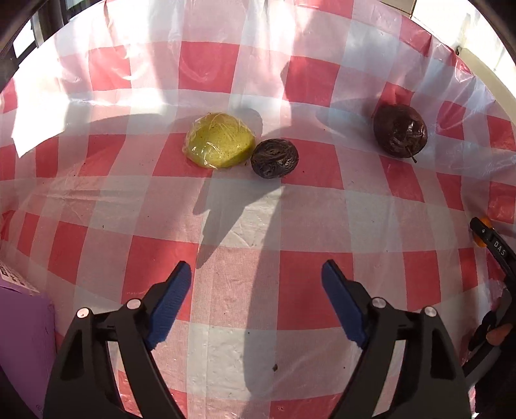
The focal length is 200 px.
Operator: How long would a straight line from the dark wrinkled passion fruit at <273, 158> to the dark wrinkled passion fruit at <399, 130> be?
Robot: 139 millimeters.
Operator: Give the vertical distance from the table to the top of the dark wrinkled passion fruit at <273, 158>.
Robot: 26 millimeters.
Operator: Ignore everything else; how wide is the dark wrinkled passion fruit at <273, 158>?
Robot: 36 millimeters.
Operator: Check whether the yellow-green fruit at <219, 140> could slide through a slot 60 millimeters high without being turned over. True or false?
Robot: True.
